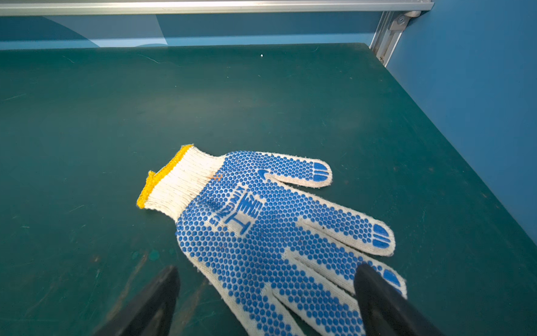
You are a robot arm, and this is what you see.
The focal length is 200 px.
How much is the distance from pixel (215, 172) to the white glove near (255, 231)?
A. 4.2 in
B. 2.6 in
B
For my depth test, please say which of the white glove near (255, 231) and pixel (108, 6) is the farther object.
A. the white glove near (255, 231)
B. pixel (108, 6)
B
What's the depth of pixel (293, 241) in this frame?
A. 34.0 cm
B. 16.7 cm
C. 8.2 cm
B
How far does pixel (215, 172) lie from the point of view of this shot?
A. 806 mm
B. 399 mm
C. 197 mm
C
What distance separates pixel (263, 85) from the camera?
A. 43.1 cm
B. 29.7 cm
B
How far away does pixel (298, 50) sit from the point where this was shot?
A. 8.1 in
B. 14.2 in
B
